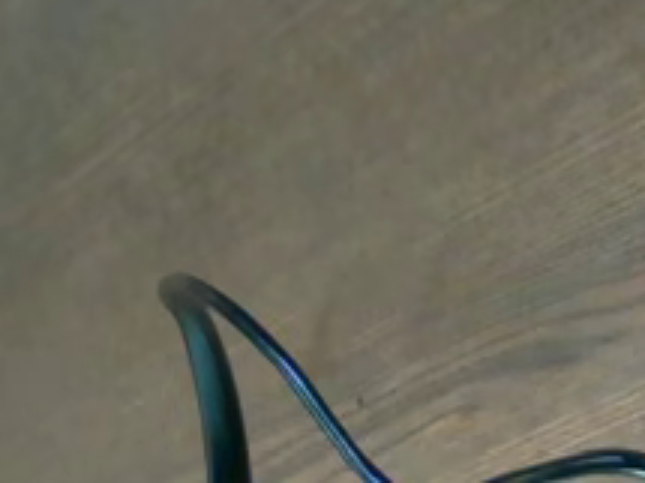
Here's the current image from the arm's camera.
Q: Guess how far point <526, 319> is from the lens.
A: Roughly 0.387 metres.
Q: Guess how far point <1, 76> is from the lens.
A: Roughly 0.479 metres.
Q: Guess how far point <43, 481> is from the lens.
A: Roughly 0.462 metres.
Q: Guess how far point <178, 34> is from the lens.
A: Roughly 0.445 metres.
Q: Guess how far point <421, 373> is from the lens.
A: Roughly 0.400 metres.
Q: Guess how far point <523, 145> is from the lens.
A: Roughly 0.390 metres.
